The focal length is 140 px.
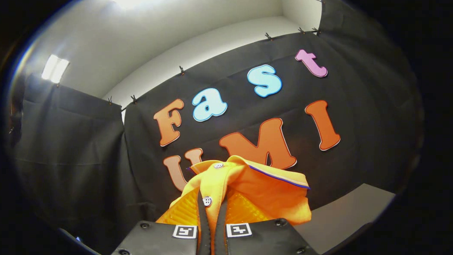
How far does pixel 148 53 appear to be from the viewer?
3.728 feet

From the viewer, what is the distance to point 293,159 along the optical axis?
1.490 ft

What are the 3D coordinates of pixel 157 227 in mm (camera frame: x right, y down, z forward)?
(-40, 70, 57)

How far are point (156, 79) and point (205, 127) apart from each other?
0.81m

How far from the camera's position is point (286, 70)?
52.4 centimetres

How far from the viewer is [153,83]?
1.02m

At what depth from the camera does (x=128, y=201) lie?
0.53m

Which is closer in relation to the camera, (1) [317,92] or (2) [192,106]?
(1) [317,92]

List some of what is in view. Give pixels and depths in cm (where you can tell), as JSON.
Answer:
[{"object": "orange-yellow polo shirt", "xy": [234, 186], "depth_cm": 13.7}, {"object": "collar", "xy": [278, 175]}, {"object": "white wall", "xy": [208, 51], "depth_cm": 96.8}]

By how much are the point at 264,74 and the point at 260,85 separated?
0.202ft

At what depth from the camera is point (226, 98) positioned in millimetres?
594

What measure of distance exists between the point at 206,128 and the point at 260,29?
107.4 centimetres

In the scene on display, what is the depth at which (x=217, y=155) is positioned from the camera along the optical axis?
0.55 m

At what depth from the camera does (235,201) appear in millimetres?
109

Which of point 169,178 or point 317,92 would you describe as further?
point 169,178

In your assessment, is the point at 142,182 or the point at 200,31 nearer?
the point at 142,182

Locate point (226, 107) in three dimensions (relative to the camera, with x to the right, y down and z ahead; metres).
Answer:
(0.004, -0.094, 0.584)

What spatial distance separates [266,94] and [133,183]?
866 millimetres
